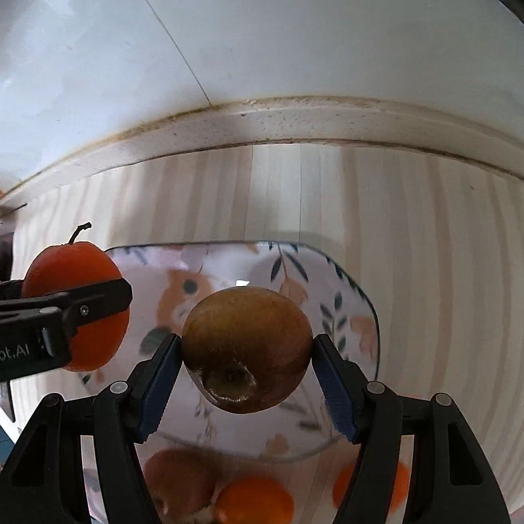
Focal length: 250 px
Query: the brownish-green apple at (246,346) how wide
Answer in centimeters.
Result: 5.5 cm
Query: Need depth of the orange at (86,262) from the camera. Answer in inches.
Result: 4.7 in
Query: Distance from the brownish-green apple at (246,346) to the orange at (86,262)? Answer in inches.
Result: 4.0 in
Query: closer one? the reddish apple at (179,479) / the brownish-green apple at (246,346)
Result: The brownish-green apple
